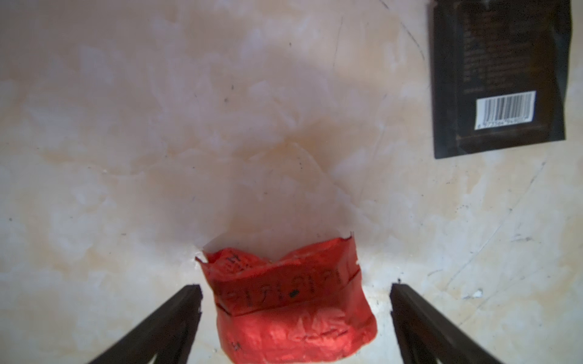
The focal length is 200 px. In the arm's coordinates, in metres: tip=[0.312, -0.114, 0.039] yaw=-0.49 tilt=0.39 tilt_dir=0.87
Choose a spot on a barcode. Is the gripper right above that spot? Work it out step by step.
Barcode: pixel (502, 110)
Spot straight below the gripper: (293, 293)
Offset right in the picture ≈ 0.124 m
Offset up in the picture ≈ 0.086 m
Picture right, in the arm's axes = (cos(yaw), sin(yaw)) = (cos(-0.49), sin(-0.49)) = (0.882, -0.471)
Picture up, in the arm's axes = (-sin(yaw), cos(yaw)) = (0.471, 0.882)
Move = offset right × picture right + offset up × picture up = 0.124 × (0.882, -0.471) + 0.086 × (0.471, 0.882) = (0.150, 0.017) m
Goal = tip + move = (0.312, -0.114) + (0.150, 0.017) = (0.462, -0.097) m
Length of the move = √(0.150² + 0.017²) = 0.151 m
Lined up (within 0.02 m)? 0.151 ≥ 0.02, so no
